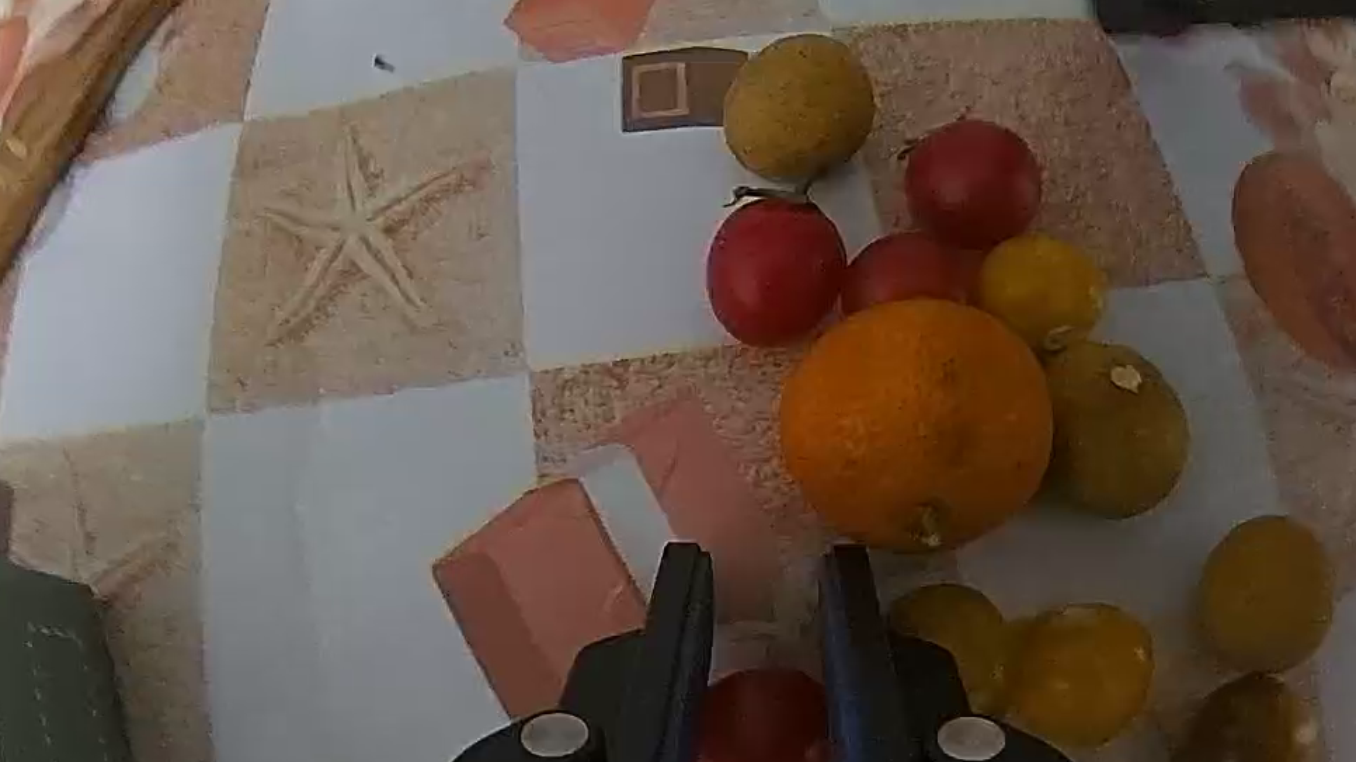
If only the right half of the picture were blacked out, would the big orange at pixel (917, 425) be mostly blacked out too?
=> yes
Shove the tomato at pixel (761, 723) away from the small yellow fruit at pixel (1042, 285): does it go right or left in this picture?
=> left
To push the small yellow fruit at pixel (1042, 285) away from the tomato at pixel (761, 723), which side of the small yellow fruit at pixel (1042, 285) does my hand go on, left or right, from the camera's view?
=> left
